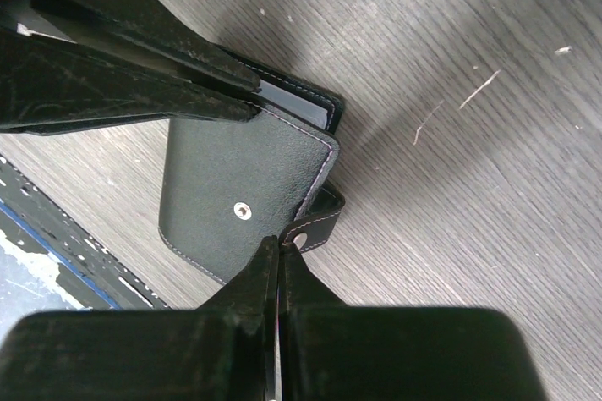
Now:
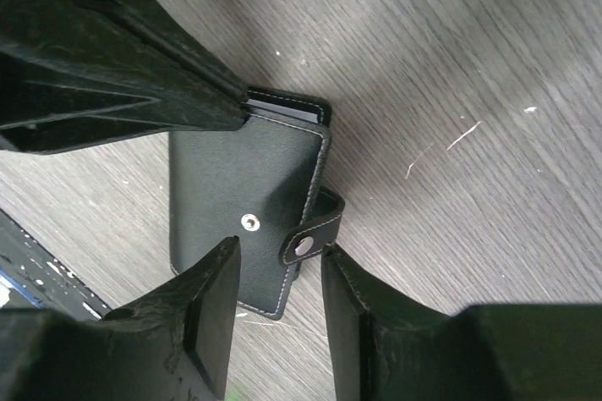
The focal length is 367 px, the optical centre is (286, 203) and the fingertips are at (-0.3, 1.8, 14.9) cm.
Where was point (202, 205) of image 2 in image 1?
[197, 182]
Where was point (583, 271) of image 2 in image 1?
out of view
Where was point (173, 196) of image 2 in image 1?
[168, 168]
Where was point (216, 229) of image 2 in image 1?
[207, 209]
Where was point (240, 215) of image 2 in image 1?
[233, 201]
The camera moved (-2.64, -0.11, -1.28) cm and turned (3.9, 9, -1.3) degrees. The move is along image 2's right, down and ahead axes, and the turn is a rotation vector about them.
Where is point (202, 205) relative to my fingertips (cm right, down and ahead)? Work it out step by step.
Match in image 1: (197, 182)
Lens distortion: small
Corrected for the turn = (197, 182) rotated by (-3.9, -9, 1.3) degrees = (133, 204)
Disparity in x = 133 − 202 = -69 px
Pixels from centre = 133 − 286 = -153 px
Depth = (focal length × move right − pixels from centre × move ahead) / disparity = (367 × (-2.64) − (-153) × (-1.28)) / (-69) = (-968.88 − 195.84) / (-69) = -1164.72 / (-69) = 16.9 cm
Right of the camera = (x − centre x) × depth / focal length = (202 − 286) × 16.9 / 367 = -3.9 cm
Down from the camera = (y − centre y) × depth / focal length = (205 − 203) × 16.9 / 367 = 0.1 cm
Offset = (right, down, depth) − fingertips = (-3.9, 0.1, 16.9) − (-0.3, 1.8, 14.9) = (-3.6, -1.7, 2.0) cm
Between the fingers? no
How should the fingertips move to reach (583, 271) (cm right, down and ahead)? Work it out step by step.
Match in image 1: out of view, so can't triangulate
Depth ≈ 16.4 cm
Right of the camera ≈ 13.5 cm
Down from the camera ≈ 3.1 cm
Offset = (right, down, depth) − fingertips = (13.5, 3.1, 16.4) − (-0.3, 1.8, 14.9) = (13.8, 1.3, 1.5) cm
Between the fingers? no
